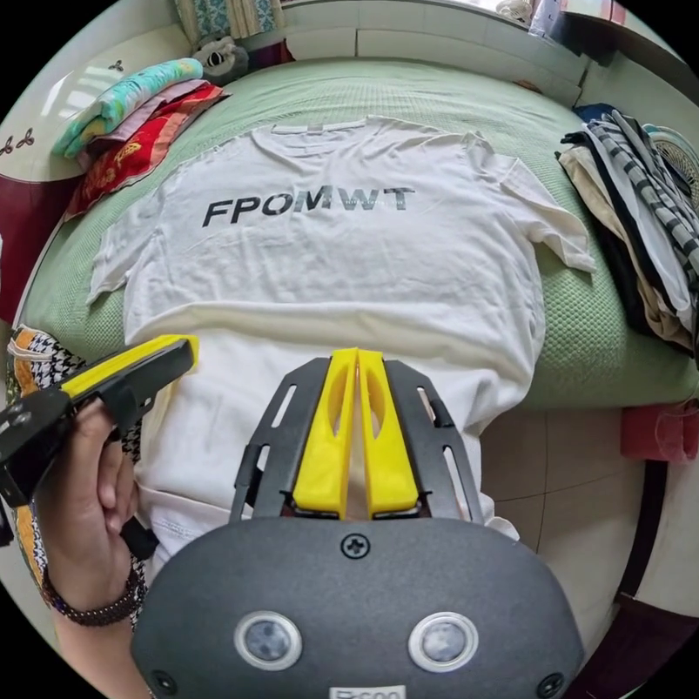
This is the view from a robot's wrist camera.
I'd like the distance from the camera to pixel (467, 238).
Measured from the camera, pixel (467, 238) is 0.233 meters away.
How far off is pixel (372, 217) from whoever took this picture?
The scene depth at pixel (372, 217) is 0.250 meters.
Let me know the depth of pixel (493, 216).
Pixel (493, 216) lies at roughly 0.245 meters from the camera.
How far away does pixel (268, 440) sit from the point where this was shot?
From the viewpoint of this photo, pixel (268, 440) is 0.074 meters away.
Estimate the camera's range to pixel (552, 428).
Pixel (552, 428) lies at roughly 0.578 meters from the camera.
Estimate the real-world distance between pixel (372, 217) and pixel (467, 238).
The real-world distance between pixel (372, 217) and pixel (467, 238) is approximately 0.108 meters.
